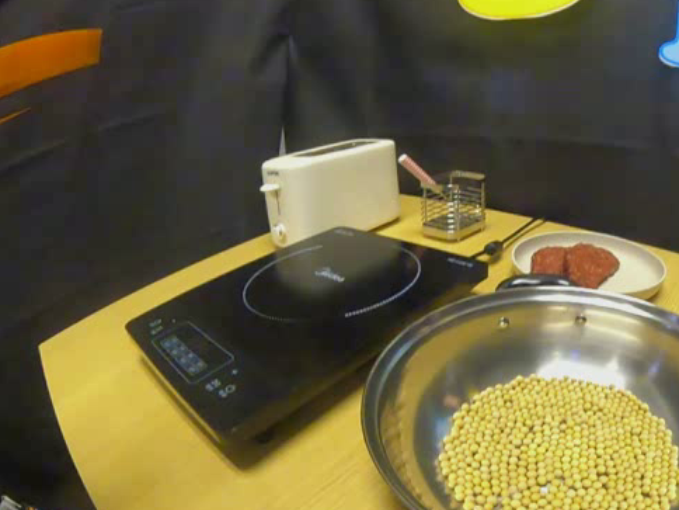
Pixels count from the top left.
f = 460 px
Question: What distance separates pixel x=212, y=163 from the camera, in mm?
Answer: It's about 1314 millimetres away.

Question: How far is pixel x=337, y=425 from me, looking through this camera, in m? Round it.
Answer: It's 0.33 metres away.

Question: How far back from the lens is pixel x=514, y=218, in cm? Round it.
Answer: 78 centimetres, roughly.

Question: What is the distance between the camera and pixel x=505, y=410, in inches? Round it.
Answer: 12 inches.

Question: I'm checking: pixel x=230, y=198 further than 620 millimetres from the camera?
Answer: yes

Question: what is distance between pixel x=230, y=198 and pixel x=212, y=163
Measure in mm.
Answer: They're about 138 millimetres apart.

